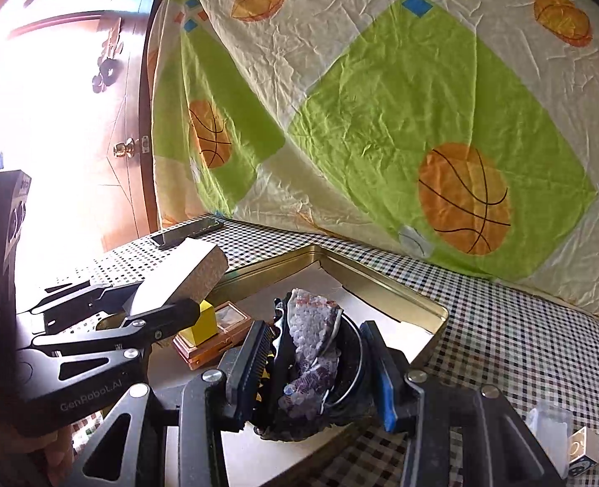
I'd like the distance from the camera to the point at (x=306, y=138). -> It's 16in away.
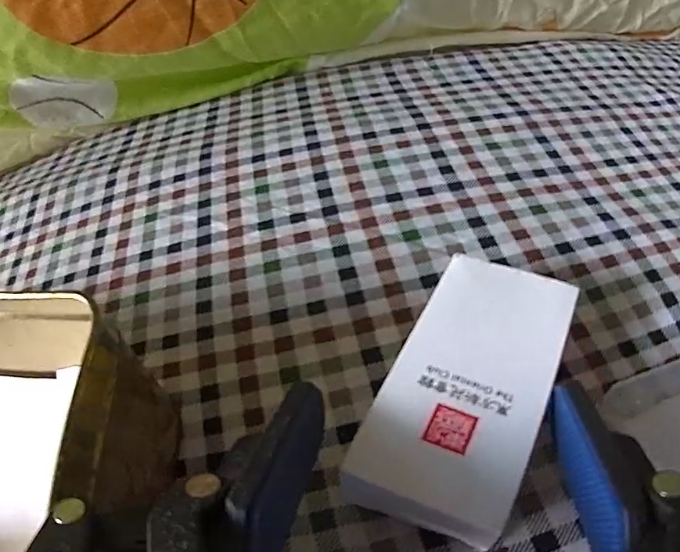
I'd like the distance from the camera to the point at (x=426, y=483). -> It's 4in away.
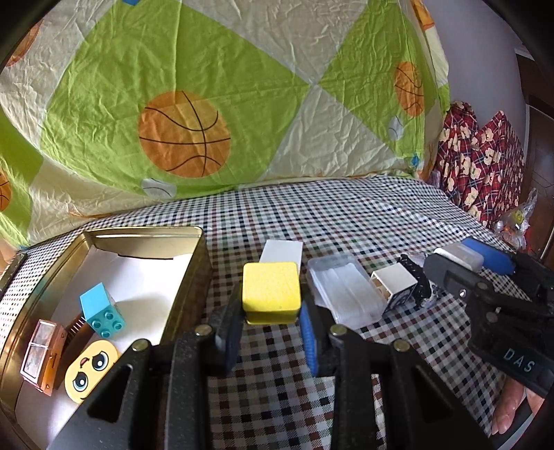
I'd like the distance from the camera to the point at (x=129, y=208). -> It's 14in away.
